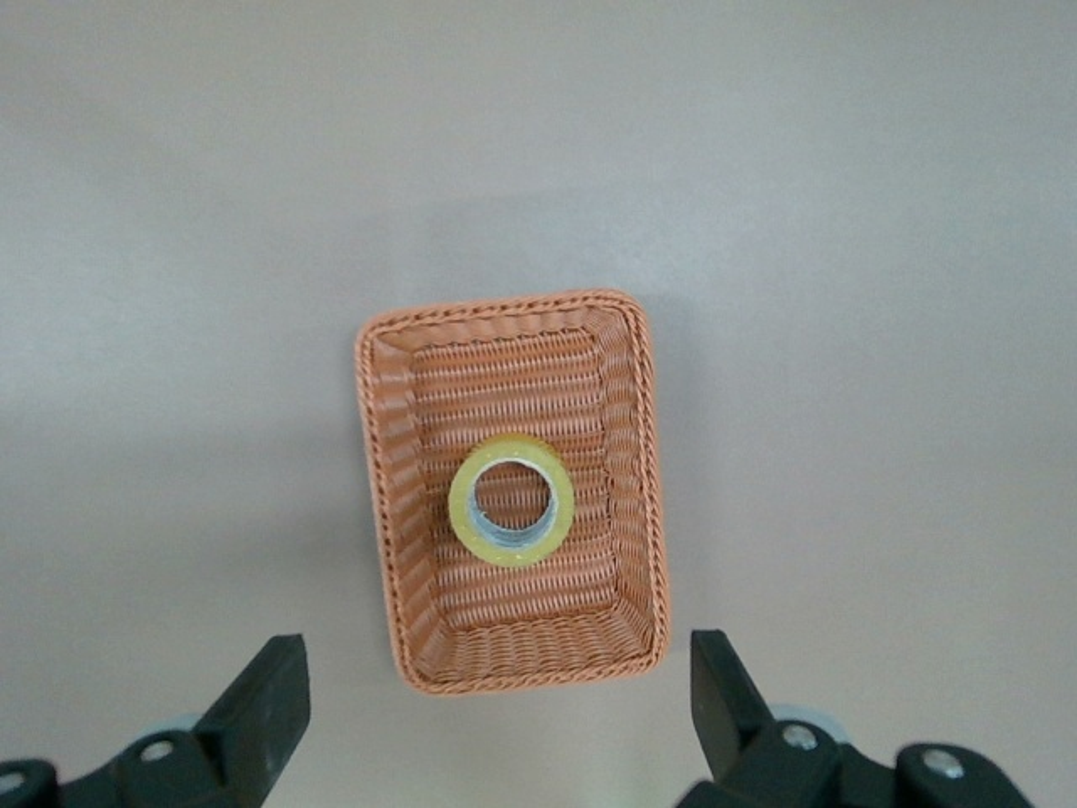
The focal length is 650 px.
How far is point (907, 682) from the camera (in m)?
0.64
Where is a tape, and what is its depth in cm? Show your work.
Position in the image: (498, 546)
Opposite edges: (476, 556), (549, 446)
Size in pixels = √((549 − 476)² + (556 − 446)²) = 132 px
Actual size ≈ 11.5 cm
Distance from the camera = focal length × actual size / size in pixels = 650 × 11.5 / 132 = 56.6 cm
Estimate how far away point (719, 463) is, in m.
0.61
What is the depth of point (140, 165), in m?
0.57
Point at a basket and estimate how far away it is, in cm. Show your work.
Position in the image: (556, 369)
Opposite edges: (497, 302), (536, 686)
Size in pixels = √((536 − 497)² + (686 − 302)²) = 386 px
Actual size ≈ 33.9 cm
Distance from the camera = focal length × actual size / size in pixels = 650 × 33.9 / 386 = 57.1 cm
